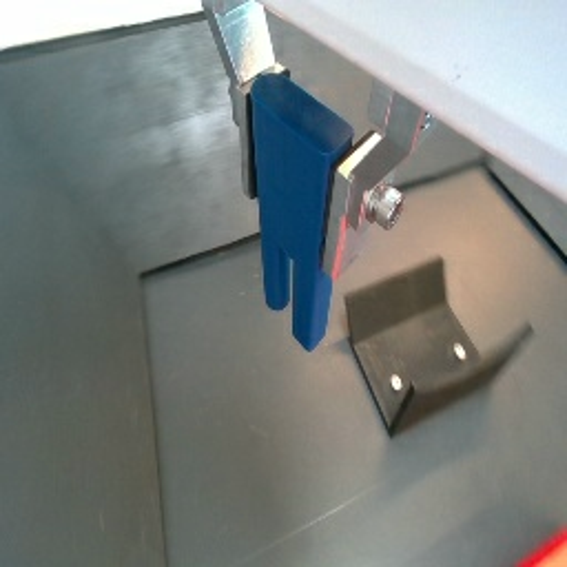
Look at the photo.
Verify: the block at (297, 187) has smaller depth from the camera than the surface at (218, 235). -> Yes.
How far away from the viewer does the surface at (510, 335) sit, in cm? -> I'd estimate 37.3cm.
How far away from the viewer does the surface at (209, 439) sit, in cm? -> Looks like 32.1cm.
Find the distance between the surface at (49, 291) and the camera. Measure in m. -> Looks like 0.302m.
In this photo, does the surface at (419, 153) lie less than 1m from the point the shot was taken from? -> Yes.
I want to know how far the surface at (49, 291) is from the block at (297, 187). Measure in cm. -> My estimate is 27.4cm.
